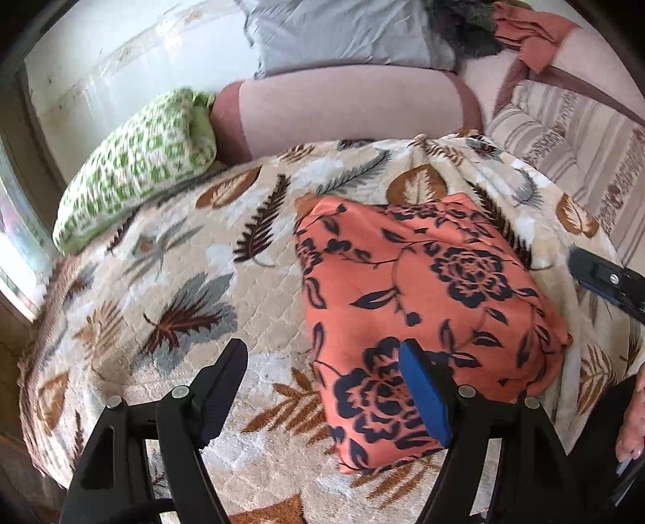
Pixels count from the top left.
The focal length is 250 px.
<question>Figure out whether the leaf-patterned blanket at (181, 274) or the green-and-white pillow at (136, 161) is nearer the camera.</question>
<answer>leaf-patterned blanket</answer>
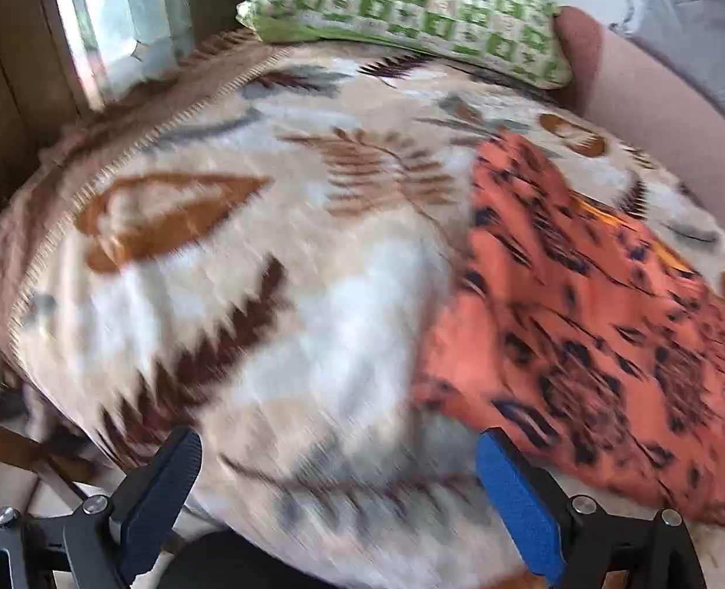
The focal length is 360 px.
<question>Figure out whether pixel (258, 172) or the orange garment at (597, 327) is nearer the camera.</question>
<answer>orange garment at (597, 327)</answer>
